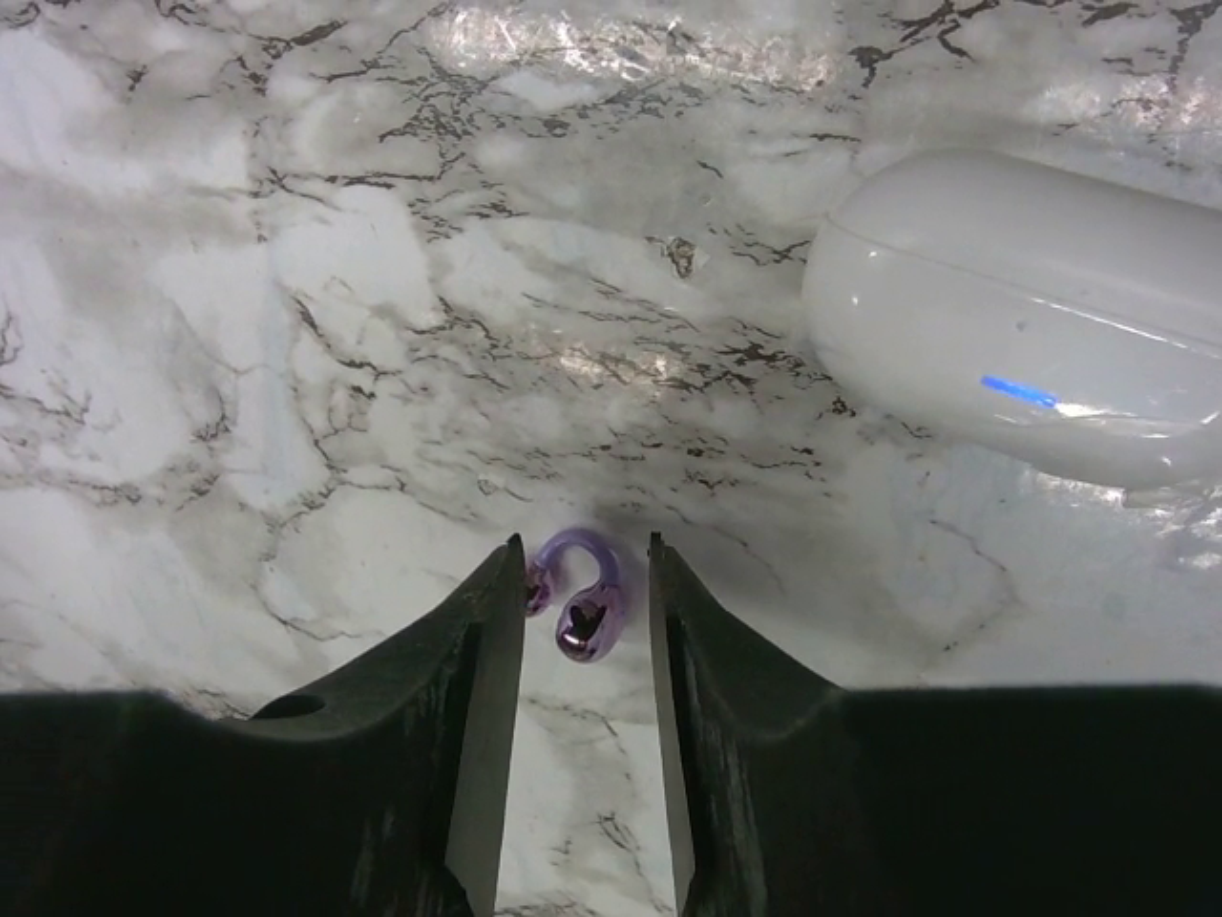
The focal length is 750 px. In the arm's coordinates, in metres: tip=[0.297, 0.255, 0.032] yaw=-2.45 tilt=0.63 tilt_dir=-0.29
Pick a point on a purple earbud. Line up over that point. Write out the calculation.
Purple earbud: pixel (592, 619)
Going straight down, the gripper lands at: (618, 526)
Gap right in the picture ≈ -0.002 m
Gap up in the picture ≈ -0.018 m
Picture right, in the arm's axes = (cos(yaw), sin(yaw)) = (cos(-2.45), sin(-2.45)) = (-0.770, -0.638)
Picture up, in the arm's axes = (-sin(yaw), cos(yaw)) = (0.638, -0.770)
Move = gap right * picture right + gap up * picture up = -0.002 * (-0.770, -0.638) + (-0.018) * (0.638, -0.770) = (-0.010, 0.015) m
Goal = tip + move = (0.297, 0.255) + (-0.010, 0.015) = (0.287, 0.270) m
Distance to move = sqrt((-0.010)^2 + 0.015^2) = 0.018 m
Lined up before moving (within 0.02 m)? 0.018 < 0.02, so yes
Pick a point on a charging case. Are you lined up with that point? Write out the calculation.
Charging case: pixel (1020, 306)
Going straight down, the gripper lands at: (618, 526)
Gap right in the picture ≈ 0.068 m
Gap up in the picture ≈ 0.054 m
Picture right, in the arm's axes = (cos(yaw), sin(yaw)) = (cos(-2.45), sin(-2.45)) = (-0.770, -0.638)
Picture up, in the arm's axes = (-sin(yaw), cos(yaw)) = (0.638, -0.770)
Move = gap right * picture right + gap up * picture up = 0.068 * (-0.770, -0.638) + 0.054 * (0.638, -0.770) = (-0.018, -0.085) m
Goal = tip + move = (0.297, 0.255) + (-0.018, -0.085) = (0.279, 0.170) m
Distance to move = sqrt((-0.018)^2 + (-0.085)^2) = 0.087 m
Lined up (within 0.02 m)? 0.087 >= 0.02, so no
